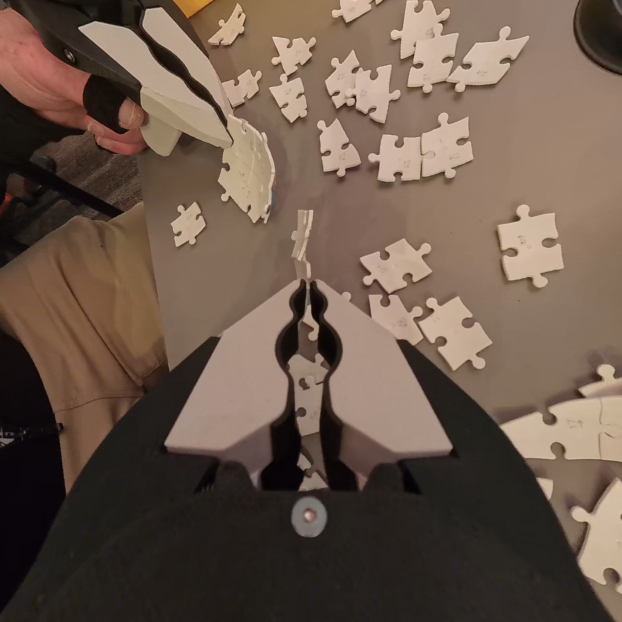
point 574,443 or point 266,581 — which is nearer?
point 266,581

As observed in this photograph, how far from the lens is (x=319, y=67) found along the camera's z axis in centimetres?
22.3

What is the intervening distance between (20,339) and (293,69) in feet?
1.156

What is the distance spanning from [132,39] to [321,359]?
0.736 feet

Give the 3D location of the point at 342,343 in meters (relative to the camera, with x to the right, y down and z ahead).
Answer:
(0.010, 0.010, 0.094)

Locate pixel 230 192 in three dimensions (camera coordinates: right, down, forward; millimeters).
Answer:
(-61, -89, 225)

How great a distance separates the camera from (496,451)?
0.064 m

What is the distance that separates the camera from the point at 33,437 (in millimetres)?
240

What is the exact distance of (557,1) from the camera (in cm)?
17.0

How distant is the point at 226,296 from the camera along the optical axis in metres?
0.216

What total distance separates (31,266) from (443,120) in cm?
42.5

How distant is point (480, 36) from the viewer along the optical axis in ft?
0.600

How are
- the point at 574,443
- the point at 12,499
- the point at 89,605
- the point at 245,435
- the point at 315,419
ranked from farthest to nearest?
the point at 12,499
the point at 315,419
the point at 574,443
the point at 245,435
the point at 89,605

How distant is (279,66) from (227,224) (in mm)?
135

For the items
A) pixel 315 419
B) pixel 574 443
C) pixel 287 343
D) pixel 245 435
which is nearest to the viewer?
pixel 245 435

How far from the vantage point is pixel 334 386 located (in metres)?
0.079

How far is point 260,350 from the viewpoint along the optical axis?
0.294 feet

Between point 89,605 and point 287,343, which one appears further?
point 287,343

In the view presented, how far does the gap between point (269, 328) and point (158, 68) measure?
192mm

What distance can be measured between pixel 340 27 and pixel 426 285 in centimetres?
20.8

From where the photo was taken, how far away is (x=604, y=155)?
149 mm

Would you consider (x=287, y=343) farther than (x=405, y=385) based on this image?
Yes

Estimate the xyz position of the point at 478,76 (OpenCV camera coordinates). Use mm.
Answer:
(98, -137, 176)
